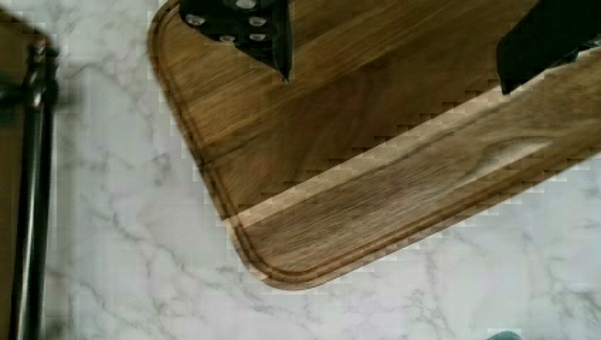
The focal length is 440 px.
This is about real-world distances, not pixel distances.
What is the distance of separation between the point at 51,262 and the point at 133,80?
0.198 metres

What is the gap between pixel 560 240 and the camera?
38.0cm

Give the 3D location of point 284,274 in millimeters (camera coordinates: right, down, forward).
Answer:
(-21, 98, 394)

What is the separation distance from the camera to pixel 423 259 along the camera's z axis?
390 millimetres

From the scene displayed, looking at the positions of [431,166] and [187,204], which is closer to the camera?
[431,166]

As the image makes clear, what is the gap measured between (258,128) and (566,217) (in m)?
0.284

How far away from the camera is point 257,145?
0.409 meters

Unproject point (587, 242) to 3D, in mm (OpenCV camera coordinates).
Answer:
(242, 67, 378)

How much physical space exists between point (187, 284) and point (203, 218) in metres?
0.062

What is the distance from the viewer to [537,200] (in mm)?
385

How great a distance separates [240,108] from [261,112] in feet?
0.070

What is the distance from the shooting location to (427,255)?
39.0cm

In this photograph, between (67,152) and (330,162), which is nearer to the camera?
(330,162)

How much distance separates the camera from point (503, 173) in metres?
0.386

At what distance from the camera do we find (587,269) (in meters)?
0.376

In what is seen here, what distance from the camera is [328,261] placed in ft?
1.284

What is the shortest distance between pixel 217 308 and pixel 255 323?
0.127ft

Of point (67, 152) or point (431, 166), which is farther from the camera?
point (67, 152)

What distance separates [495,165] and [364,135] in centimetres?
11.7

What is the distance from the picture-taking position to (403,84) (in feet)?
1.315

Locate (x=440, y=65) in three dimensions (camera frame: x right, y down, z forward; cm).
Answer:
(12.1, -9.1, 39.9)
